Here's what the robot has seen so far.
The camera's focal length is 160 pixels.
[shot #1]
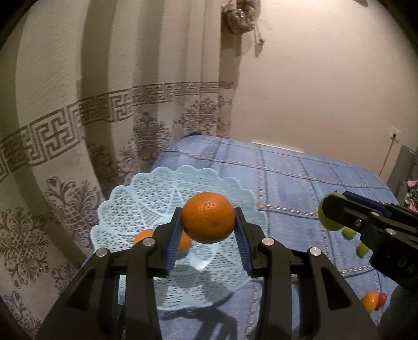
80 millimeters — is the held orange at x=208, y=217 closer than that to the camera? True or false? False.
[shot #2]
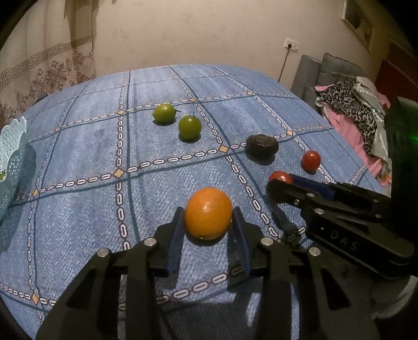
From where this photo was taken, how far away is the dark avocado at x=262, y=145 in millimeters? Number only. 176
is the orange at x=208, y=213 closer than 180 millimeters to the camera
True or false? True.
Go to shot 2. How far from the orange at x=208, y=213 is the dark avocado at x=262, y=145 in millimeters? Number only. 108
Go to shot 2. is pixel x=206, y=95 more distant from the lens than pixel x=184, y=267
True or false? True.
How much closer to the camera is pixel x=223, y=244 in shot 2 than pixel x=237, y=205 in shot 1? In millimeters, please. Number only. 106
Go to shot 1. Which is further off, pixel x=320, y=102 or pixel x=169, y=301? pixel x=320, y=102
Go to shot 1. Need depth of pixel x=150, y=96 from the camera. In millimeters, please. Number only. 341
